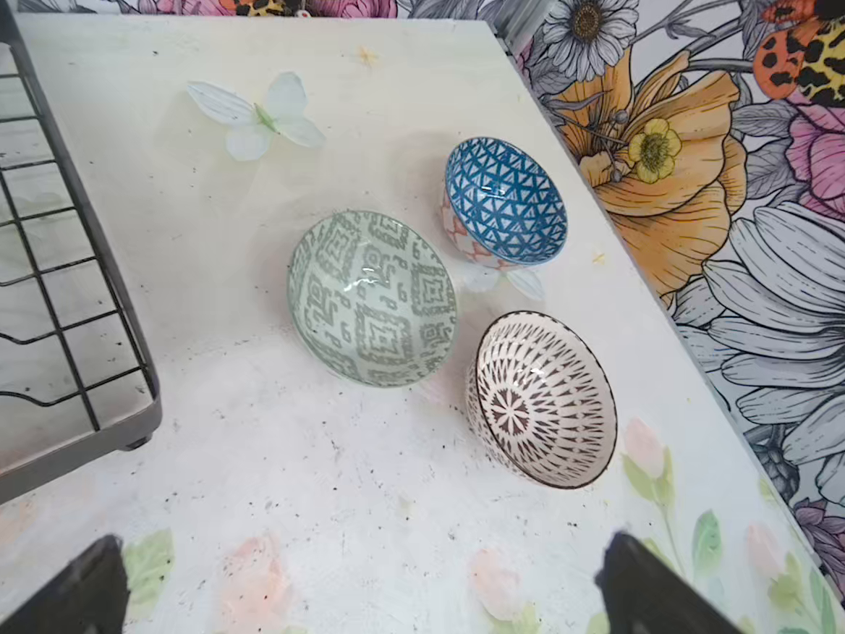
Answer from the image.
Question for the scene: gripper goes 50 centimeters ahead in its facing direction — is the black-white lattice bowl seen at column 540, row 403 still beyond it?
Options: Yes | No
No

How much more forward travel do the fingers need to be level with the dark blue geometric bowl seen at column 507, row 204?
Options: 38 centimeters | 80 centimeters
38 centimeters

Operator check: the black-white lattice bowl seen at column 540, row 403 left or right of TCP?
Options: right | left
right

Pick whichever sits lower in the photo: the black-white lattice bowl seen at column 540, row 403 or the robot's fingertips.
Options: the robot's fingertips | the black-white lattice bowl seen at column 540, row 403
the robot's fingertips

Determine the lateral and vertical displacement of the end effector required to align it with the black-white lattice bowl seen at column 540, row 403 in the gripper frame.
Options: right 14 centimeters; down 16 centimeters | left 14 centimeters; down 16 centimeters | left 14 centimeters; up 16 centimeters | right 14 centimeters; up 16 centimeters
right 14 centimeters; down 16 centimeters

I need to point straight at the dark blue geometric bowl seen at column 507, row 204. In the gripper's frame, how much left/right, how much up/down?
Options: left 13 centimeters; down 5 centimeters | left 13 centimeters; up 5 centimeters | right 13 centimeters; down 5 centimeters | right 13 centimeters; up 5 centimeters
right 13 centimeters; down 5 centimeters

